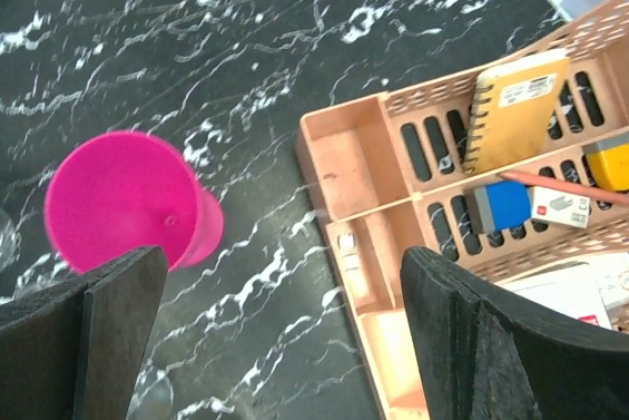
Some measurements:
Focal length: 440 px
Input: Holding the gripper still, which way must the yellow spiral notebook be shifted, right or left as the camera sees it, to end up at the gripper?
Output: Left.
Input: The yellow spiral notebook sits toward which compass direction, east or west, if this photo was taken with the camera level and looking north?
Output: East.
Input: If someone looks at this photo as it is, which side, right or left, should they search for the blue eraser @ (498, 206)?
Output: Right.
